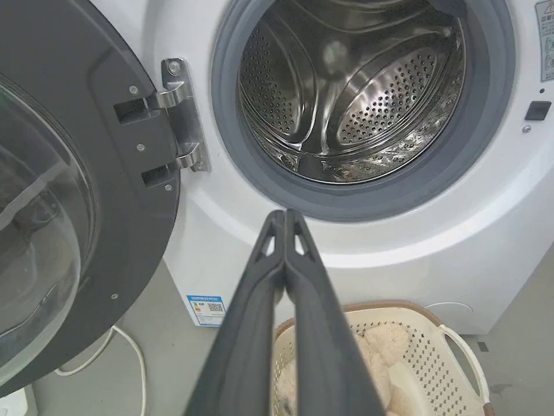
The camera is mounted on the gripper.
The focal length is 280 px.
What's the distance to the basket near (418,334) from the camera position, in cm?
48.6cm, roughly.

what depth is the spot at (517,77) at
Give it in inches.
10.7in.

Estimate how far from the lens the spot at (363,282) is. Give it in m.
It's 0.466m away.

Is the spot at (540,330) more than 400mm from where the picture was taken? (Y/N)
Y.

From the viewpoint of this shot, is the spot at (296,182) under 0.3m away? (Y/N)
N.

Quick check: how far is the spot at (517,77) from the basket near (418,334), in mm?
Around 423mm, point to point.

